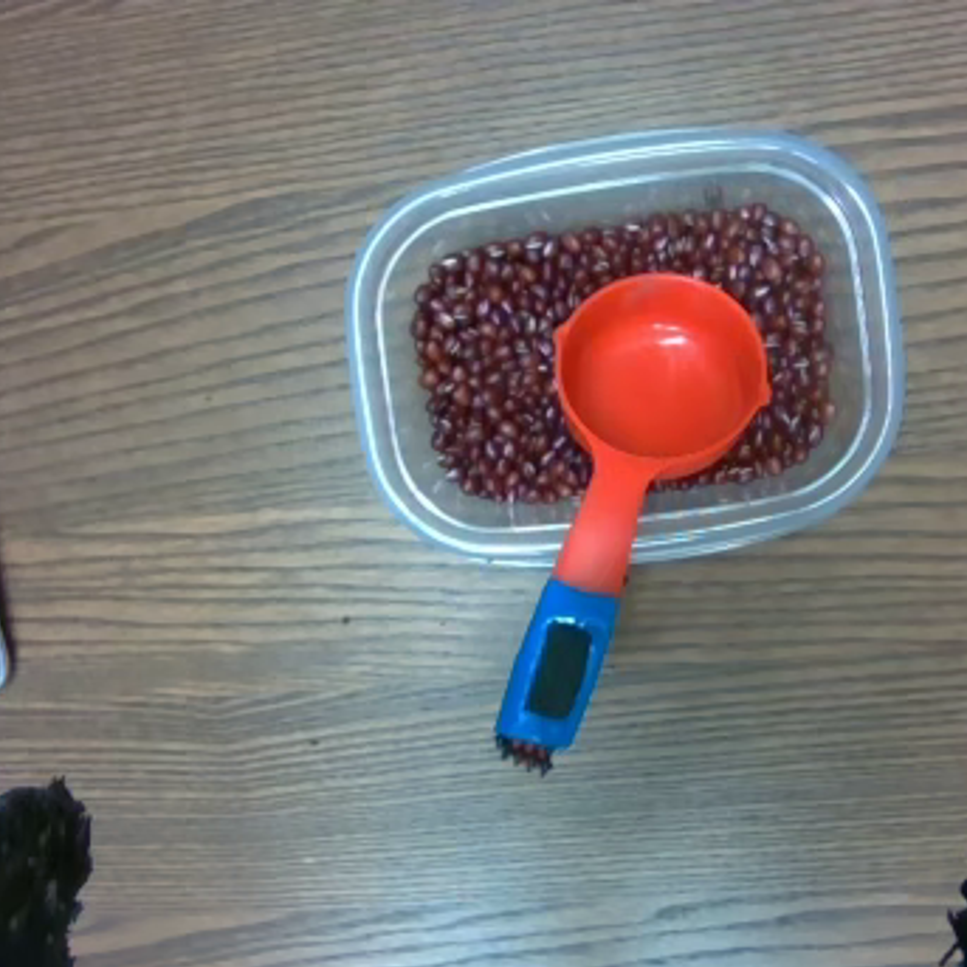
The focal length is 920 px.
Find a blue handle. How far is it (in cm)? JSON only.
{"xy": [556, 672], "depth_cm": 25.6}
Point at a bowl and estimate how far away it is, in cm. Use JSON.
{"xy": [607, 181], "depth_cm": 26.7}
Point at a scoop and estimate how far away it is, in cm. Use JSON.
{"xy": [663, 353], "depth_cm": 28.6}
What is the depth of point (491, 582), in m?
0.350
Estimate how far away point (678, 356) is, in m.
0.285
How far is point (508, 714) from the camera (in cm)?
25.6
